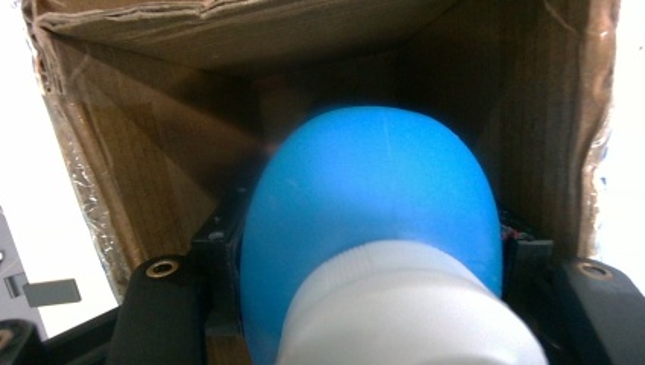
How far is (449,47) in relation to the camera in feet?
0.31

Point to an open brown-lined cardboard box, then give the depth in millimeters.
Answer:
[152,152], 86 millimeters

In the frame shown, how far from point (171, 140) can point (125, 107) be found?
0.02m

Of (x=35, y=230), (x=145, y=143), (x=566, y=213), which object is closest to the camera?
(x=566, y=213)

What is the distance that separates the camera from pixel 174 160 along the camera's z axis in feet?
0.32

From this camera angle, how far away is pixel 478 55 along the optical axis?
0.312ft

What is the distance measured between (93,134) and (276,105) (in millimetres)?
152

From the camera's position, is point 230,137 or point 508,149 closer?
point 508,149

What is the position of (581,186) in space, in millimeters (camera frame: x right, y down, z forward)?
(45, 1, 57)

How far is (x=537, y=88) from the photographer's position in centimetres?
7.1

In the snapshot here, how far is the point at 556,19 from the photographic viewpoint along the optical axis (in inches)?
2.47

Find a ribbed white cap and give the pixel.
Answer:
(403, 307)

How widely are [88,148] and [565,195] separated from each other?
0.10m

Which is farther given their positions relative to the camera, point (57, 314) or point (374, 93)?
point (57, 314)

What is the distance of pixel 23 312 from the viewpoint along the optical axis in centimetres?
28.7

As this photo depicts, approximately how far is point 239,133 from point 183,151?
0.06 meters

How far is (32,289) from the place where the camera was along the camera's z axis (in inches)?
10.96

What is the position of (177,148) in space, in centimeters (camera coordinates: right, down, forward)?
(-4.4, -1.1, 10.0)

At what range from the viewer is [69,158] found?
6.3 cm
